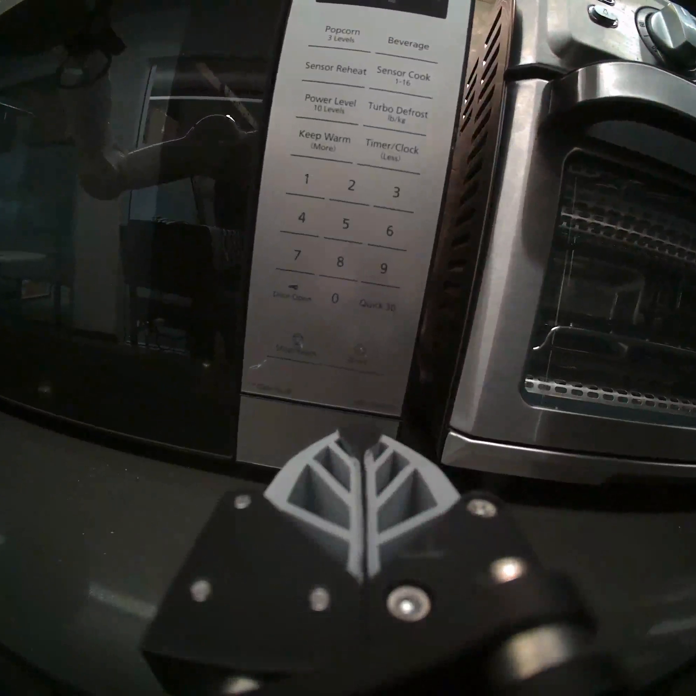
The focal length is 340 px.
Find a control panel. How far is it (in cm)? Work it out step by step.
Pixel: (343, 193)
Edges: (261, 181), (439, 210)
Apparent size = √((439 - 261)² + (210 - 181)²) = 180 px
Real size ≈ 8.3 cm
Depth = focal length · real size / apparent size = 340 · 8.3 / 180 = 15.7 cm
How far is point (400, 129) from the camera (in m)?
0.147
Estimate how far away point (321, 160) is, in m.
0.151
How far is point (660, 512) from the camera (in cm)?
20.6
